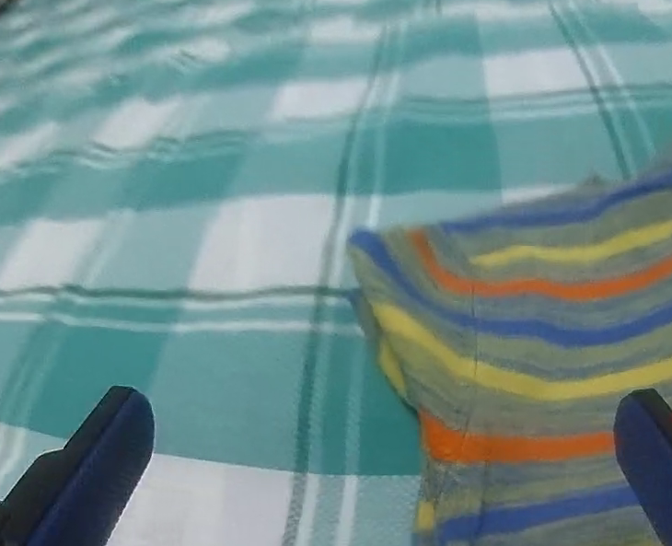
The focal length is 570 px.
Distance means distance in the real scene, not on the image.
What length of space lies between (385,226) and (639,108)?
0.204 metres

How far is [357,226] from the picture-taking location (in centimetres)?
32.6

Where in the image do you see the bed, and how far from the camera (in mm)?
[223, 134], 441 mm

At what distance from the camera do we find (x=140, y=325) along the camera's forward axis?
0.305 meters

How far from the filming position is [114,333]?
0.997ft

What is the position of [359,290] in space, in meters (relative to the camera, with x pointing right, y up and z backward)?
(0.012, -0.009, -0.287)

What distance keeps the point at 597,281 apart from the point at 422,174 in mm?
135

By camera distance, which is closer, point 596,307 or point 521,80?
point 596,307

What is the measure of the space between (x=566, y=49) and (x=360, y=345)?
32.7 cm

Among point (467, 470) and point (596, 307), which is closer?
point (467, 470)

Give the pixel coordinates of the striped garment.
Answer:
(608, 411)

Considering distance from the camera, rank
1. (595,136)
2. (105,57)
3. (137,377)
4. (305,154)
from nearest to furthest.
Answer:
1. (137,377)
2. (595,136)
3. (305,154)
4. (105,57)

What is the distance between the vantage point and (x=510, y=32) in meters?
0.473

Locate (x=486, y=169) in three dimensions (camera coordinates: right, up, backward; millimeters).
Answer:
(93, 63, -339)

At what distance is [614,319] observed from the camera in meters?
0.236

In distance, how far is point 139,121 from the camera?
1.639ft

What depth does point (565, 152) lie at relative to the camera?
334 mm

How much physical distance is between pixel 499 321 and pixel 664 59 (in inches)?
11.93

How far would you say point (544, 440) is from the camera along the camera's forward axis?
0.204 meters
